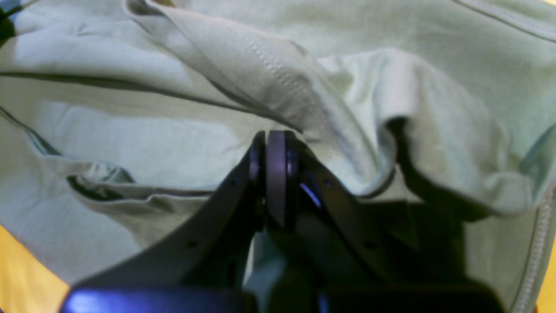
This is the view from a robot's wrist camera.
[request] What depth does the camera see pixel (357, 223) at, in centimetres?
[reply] about 6.6 cm
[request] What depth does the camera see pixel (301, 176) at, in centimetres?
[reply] about 9.2 cm
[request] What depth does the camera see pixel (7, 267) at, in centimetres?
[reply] about 15.4 cm
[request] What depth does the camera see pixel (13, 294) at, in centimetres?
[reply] about 15.2 cm
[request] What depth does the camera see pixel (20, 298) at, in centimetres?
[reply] about 15.1 cm
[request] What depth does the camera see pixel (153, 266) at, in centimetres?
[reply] about 5.1 cm
